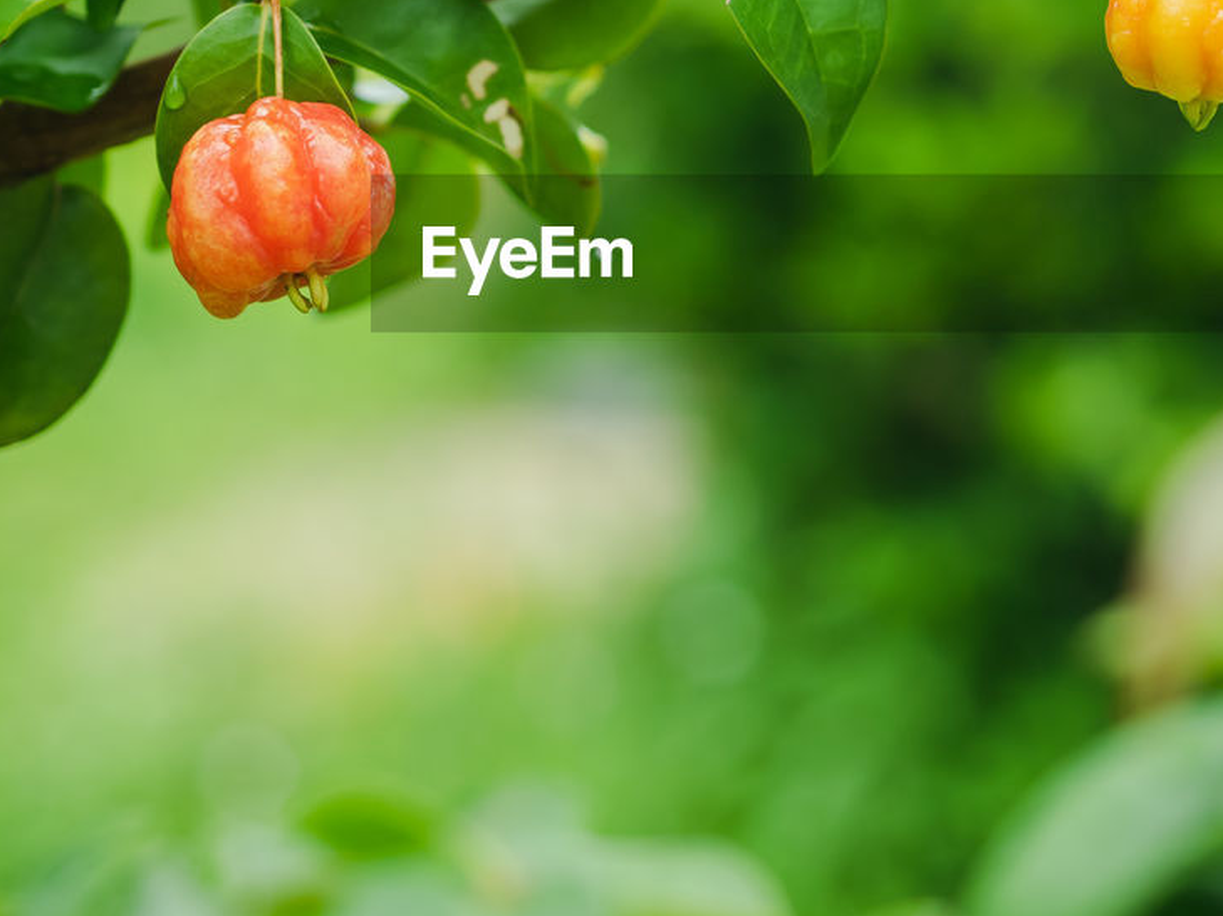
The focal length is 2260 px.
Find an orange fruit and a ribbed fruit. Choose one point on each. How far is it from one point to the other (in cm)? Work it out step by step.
Orange fruit: pixel (1208, 24), depth ≈ 27.8 cm
Ribbed fruit: pixel (277, 203), depth ≈ 25.9 cm
Difference across the image ≈ 11.3 cm
Depth difference = 27.8 - 25.9 = 1.9 cm
Straight-line distance = √(difference across the image² + depth difference²) = √(11.3² + 1.9²) = 11.5 cm
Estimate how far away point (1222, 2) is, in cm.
27.7
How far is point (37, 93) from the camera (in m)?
0.304
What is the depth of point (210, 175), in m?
0.260
